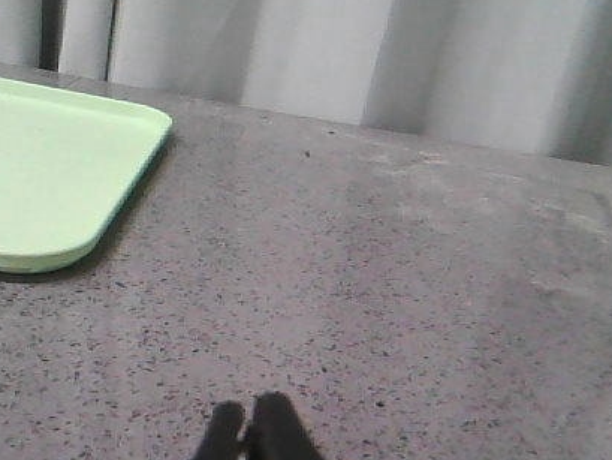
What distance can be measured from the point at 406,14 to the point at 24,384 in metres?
0.485

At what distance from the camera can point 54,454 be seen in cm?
21.8

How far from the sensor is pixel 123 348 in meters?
0.275

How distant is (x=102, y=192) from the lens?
402mm

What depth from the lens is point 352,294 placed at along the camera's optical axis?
13.99 inches

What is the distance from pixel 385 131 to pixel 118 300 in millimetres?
398

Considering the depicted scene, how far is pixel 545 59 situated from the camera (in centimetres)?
64.8

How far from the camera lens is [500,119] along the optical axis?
670 millimetres

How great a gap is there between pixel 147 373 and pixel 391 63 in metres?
0.451

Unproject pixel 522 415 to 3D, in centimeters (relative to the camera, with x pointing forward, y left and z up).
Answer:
(28.9, -8.3, -7.1)

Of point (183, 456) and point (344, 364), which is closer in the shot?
point (183, 456)

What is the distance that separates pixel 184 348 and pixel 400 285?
132 millimetres

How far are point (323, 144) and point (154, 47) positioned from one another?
18.4 cm

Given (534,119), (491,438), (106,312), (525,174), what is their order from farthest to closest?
(534,119)
(525,174)
(106,312)
(491,438)

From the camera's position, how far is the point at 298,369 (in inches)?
11.28

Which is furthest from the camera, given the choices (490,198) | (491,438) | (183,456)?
(490,198)

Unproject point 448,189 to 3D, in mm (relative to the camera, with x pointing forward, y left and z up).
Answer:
(535, -100, 28)

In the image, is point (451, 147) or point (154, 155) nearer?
point (154, 155)

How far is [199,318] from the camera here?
30.7 cm

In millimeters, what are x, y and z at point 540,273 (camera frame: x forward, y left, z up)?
(423, -130, -24)

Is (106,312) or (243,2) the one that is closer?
(106,312)

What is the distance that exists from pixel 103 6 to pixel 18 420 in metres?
0.482

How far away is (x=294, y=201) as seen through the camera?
1.497 feet
